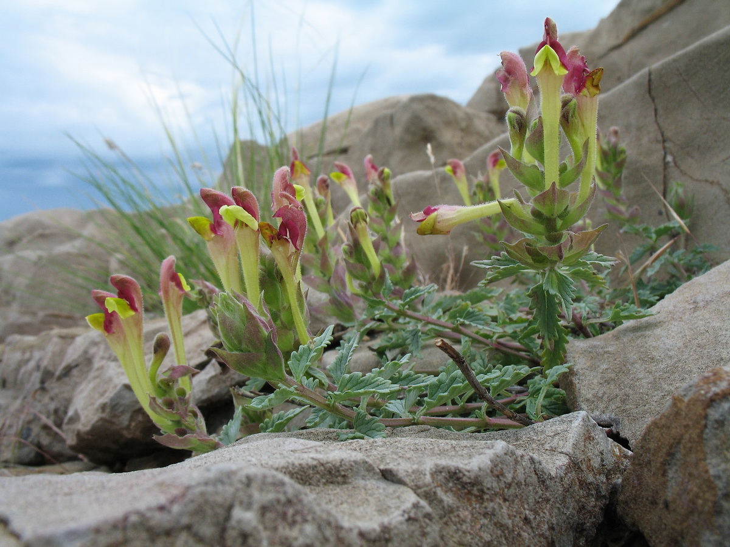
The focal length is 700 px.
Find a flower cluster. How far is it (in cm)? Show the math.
Location: (540, 158)
Edge pixels: (514, 259), (553, 22)
Size in pixels = sqrt((553 - 514)**2 + (259 - 22)**2) = 240 px
Real size ~ 7.2 cm
Distance = focal length * real size / size in pixels = 700 * 7.2 / 240 = 21.0 cm
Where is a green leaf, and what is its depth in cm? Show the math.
Location: (361, 386)
Edge pixels: (327, 394), (399, 386)
Size in pixels = sqrt((399 - 327)**2 + (394 - 386)**2) = 72 px
Real size ~ 2.0 cm
Distance = focal length * real size / size in pixels = 700 * 2.0 / 72 = 19.4 cm
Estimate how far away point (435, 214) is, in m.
0.211
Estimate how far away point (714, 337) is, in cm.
22.7
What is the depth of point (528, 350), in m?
0.268
